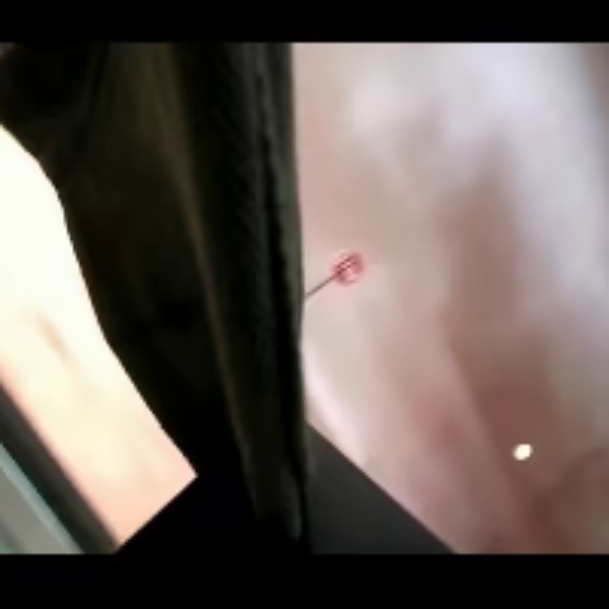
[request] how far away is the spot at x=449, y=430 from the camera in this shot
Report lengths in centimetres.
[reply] 72.2 centimetres
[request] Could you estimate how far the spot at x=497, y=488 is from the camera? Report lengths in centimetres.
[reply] 76.8 centimetres
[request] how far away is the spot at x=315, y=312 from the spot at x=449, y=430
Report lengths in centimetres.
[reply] 20.9 centimetres
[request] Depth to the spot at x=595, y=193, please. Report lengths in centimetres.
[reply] 78.0 centimetres
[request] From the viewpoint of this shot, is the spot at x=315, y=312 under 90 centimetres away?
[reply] yes
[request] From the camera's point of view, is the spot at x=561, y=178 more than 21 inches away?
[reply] yes
